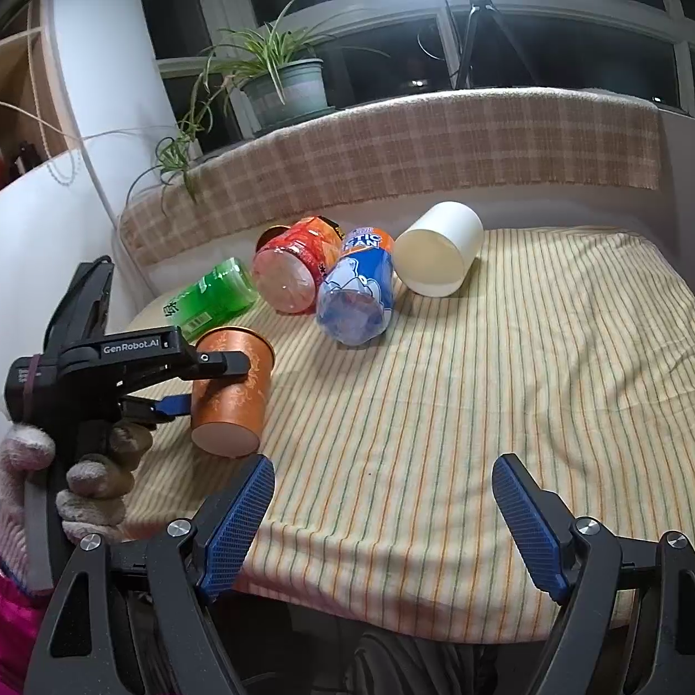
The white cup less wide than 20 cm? yes
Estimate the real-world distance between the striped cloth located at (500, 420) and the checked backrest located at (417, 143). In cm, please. 34.9 cm
